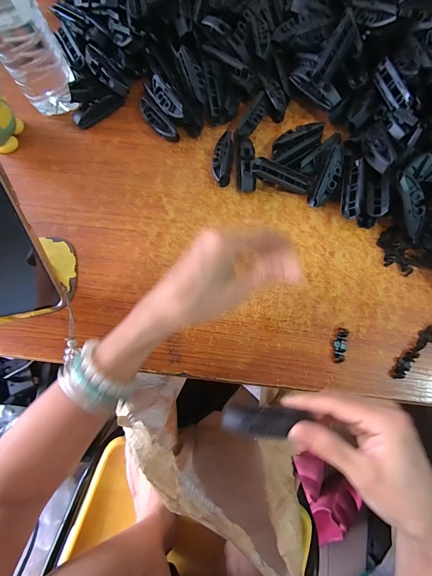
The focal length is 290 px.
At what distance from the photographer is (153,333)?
0.710ft

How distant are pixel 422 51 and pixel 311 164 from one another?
14.2 centimetres

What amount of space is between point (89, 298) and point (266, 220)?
0.717 feet

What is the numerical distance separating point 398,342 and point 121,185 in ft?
1.187

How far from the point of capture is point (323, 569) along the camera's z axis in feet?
2.436

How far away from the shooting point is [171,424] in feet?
1.462

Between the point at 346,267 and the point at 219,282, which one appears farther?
the point at 346,267

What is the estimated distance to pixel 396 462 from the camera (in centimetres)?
19.0

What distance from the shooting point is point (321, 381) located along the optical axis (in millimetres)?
287

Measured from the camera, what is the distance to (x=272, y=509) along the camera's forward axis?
30.2 centimetres

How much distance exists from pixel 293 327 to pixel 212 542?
35.9 centimetres

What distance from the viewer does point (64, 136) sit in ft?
1.233

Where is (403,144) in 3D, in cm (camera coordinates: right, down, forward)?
(19.9, -15.2, 30.3)

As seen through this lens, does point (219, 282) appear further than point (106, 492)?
No

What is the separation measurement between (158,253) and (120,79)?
235 millimetres

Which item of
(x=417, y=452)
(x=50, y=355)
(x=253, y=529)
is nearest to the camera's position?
(x=417, y=452)

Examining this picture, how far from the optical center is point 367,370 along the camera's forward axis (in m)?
0.289

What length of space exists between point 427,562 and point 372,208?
11.73 inches

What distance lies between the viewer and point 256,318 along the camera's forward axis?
0.306 meters

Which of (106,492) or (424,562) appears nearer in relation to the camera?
(424,562)

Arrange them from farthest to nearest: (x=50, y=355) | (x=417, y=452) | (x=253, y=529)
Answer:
(x=253, y=529)
(x=50, y=355)
(x=417, y=452)

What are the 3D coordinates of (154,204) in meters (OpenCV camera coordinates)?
(-0.074, -0.100, 0.344)

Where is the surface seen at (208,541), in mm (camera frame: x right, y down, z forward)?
(-10, 372, 420)
